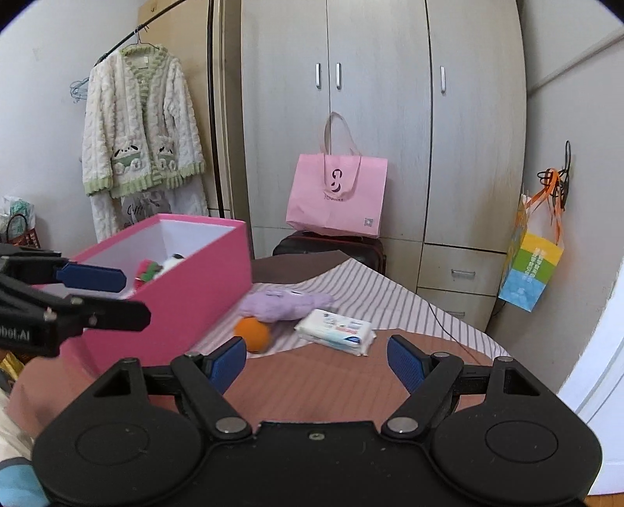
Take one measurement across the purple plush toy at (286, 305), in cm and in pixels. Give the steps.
True size: about 3.9 cm
Edge pixels: (284, 289), (288, 320)
Size in the image = sqrt((288 - 284)^2 + (320 - 289)^2) = 31 px
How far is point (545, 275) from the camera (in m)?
0.508
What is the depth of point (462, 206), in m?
0.914
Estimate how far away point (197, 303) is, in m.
0.339
